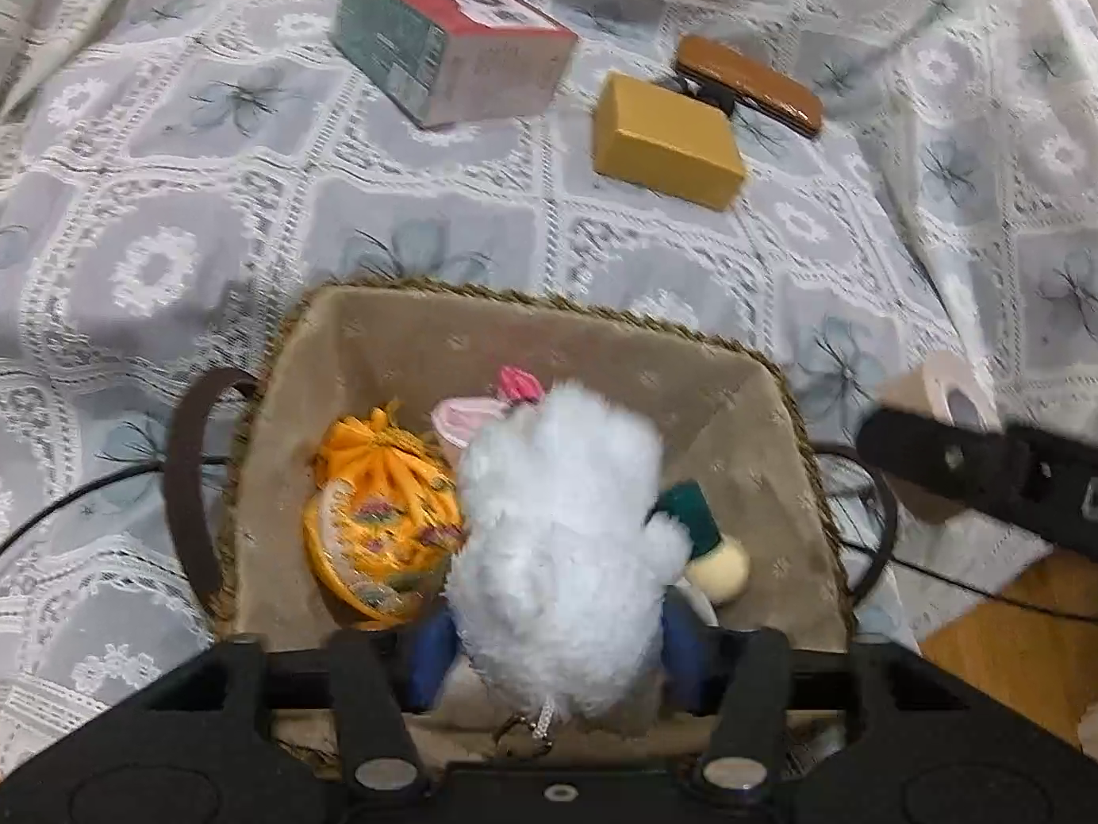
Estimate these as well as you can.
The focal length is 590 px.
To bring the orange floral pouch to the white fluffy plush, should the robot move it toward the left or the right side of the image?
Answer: Right
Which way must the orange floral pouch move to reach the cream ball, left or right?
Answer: Right
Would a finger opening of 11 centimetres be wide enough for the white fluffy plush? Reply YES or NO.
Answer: YES
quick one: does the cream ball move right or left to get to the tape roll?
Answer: Right
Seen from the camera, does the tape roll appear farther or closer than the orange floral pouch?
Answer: Closer
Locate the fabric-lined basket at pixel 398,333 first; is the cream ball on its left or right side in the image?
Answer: Right
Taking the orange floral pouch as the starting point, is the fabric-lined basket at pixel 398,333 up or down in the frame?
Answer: Up
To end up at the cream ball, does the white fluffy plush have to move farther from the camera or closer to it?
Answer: Farther
